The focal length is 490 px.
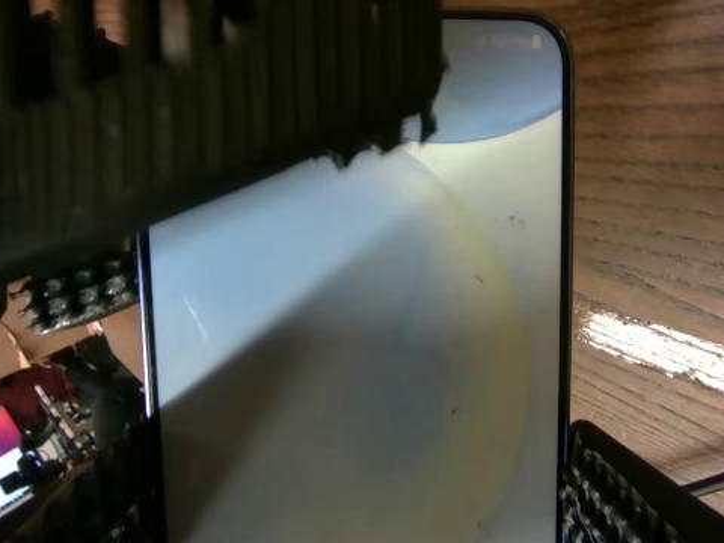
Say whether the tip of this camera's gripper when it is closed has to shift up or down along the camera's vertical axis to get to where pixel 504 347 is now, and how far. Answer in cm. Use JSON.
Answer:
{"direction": "up", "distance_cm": 2.0}

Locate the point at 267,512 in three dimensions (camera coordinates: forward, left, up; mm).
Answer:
(91, 17, -44)

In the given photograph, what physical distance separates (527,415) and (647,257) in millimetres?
84

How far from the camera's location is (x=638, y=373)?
162mm

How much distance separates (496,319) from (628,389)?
0.107m

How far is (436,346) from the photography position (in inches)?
3.61

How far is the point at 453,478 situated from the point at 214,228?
0.064 meters

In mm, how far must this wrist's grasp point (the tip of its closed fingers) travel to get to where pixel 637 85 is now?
116

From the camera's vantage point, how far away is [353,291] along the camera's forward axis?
91 millimetres

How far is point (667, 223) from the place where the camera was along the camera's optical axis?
0.450ft

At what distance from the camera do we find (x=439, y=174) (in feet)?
0.292

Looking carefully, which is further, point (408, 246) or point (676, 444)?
point (676, 444)

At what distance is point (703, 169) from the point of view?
4.94 inches

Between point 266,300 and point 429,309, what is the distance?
1.19 inches

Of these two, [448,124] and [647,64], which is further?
[647,64]

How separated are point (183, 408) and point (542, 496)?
6.8 centimetres

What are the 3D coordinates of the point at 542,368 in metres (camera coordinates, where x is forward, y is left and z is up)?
(0.091, -0.034, -0.018)

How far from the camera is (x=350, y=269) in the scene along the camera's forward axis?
91mm

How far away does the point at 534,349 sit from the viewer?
0.300ft

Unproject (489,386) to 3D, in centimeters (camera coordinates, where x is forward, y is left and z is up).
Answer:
(9.2, -2.4, -2.2)

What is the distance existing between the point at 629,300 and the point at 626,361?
0.024 metres

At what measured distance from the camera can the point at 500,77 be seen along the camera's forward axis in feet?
0.277

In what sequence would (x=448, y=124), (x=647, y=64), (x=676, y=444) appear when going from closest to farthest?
(x=448, y=124) → (x=647, y=64) → (x=676, y=444)

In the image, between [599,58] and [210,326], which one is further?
[599,58]

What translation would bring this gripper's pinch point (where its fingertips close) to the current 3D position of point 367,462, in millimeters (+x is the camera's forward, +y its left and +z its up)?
(-4, 3, -1)

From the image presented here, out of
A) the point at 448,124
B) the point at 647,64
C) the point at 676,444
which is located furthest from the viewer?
the point at 676,444

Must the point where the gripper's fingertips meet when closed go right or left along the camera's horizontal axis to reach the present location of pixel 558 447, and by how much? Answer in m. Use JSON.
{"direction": "right", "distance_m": 0.033}
